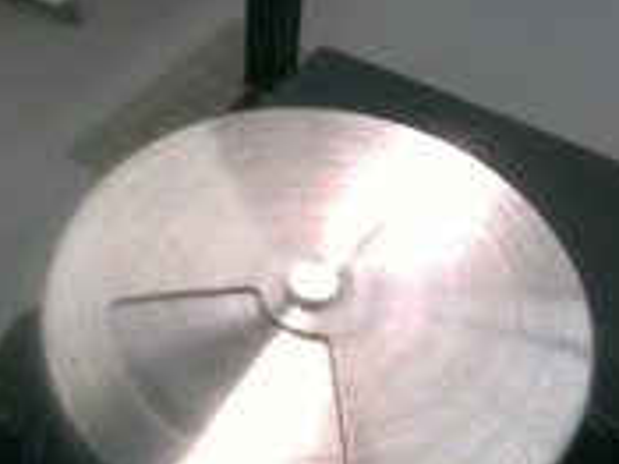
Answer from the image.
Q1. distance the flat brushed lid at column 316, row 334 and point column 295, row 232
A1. 1.3 cm

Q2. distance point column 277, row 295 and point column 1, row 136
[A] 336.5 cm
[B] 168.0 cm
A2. B

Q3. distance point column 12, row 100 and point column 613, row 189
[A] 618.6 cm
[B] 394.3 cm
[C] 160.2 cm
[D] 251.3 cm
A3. C

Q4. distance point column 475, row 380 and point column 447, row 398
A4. 0.4 cm

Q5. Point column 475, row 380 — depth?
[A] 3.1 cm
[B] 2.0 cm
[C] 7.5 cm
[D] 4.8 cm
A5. C

